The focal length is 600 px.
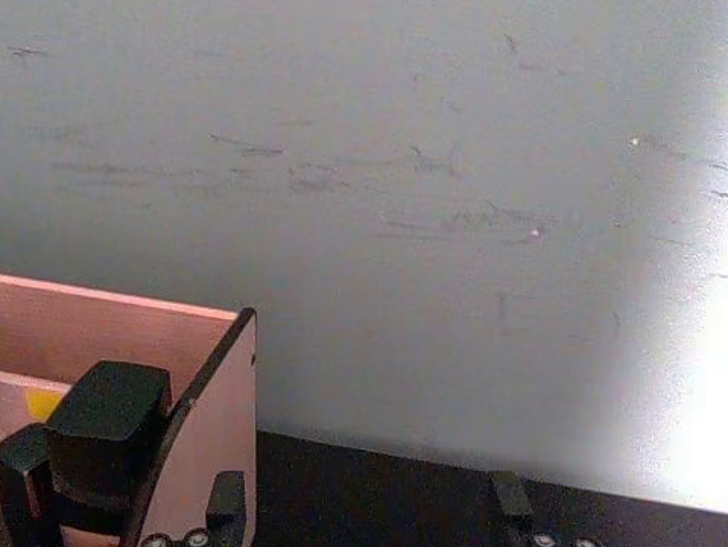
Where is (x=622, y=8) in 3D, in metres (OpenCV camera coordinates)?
(0.113, -0.116, 0.271)

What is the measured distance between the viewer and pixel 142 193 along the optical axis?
341 millimetres

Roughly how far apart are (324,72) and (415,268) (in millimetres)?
114

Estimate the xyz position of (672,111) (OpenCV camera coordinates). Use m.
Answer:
(0.143, -0.075, 0.285)

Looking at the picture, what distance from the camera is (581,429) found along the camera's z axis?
365 mm

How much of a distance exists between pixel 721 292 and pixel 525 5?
0.178 meters

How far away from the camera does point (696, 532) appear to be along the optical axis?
34.3cm

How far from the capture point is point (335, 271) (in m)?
0.345

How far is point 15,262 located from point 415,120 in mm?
268

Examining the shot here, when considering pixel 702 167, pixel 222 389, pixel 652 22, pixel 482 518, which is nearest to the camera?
pixel 222 389

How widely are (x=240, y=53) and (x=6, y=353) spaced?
18.7cm

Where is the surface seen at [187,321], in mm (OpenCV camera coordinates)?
(-76, 21, 254)

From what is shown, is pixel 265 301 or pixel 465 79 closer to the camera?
pixel 465 79

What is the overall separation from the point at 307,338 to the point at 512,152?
0.525 feet

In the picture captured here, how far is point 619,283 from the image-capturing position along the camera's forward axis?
1.061 feet

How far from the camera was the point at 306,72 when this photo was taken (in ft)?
0.985

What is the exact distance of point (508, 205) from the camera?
31.4 centimetres

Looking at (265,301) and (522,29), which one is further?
(265,301)

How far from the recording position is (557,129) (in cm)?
29.6

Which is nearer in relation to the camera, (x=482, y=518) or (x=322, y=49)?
(x=322, y=49)

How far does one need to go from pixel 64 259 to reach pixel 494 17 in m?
0.284

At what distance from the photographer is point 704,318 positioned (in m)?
0.325

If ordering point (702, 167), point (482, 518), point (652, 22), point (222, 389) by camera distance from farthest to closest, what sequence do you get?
point (482, 518) → point (702, 167) → point (652, 22) → point (222, 389)
